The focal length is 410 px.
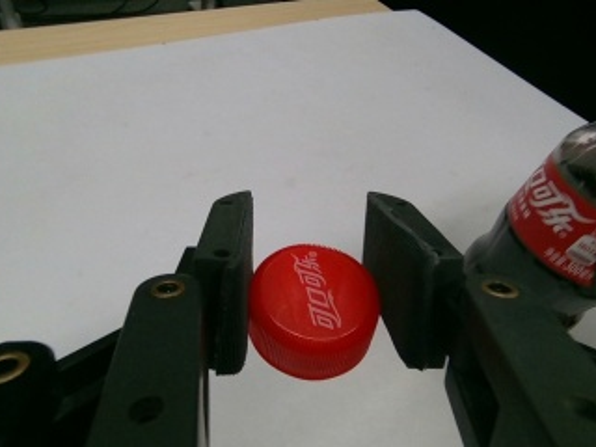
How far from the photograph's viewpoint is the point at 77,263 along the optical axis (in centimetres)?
23.7

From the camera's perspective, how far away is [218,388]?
21.3cm

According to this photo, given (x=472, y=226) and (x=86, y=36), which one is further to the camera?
(x=86, y=36)

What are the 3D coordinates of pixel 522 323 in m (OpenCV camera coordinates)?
(0.035, 0.016, 0.064)

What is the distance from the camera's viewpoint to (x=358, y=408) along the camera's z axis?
0.732 ft

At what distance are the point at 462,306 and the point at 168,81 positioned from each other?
1.160ft

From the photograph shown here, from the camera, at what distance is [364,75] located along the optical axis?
43.6 cm

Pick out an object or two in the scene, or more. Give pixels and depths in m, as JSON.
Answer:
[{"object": "red cap", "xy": [313, 308], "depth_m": 0.084}]

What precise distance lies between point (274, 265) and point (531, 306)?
0.050m

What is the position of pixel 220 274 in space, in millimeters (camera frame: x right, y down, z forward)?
(-15, 10, 77)

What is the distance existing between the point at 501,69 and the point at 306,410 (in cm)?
48.7

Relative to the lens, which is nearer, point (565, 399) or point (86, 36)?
point (565, 399)

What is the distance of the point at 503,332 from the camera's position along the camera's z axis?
62 mm

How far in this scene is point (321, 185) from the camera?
32.2 centimetres

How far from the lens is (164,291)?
71 mm

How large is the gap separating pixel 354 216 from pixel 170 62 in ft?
0.760

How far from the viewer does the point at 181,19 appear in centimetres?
46.0

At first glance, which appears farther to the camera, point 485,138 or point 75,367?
point 485,138
